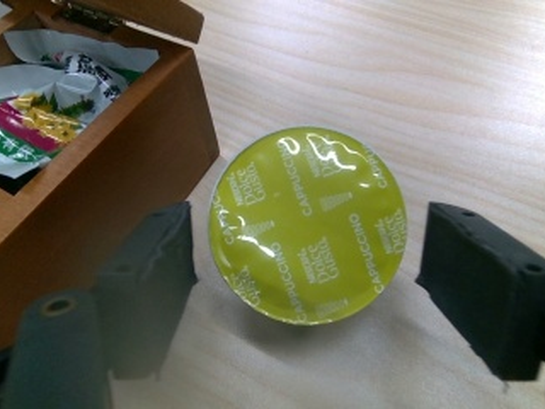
Input: More than 2 inches between the camera and the green capsule at x=309, y=224? Return a boolean.
Output: true
Input: Next, the distance between the point at x=535, y=179 and the point at x=2, y=242. Measure in inches. Leave out the unit.
Output: 7
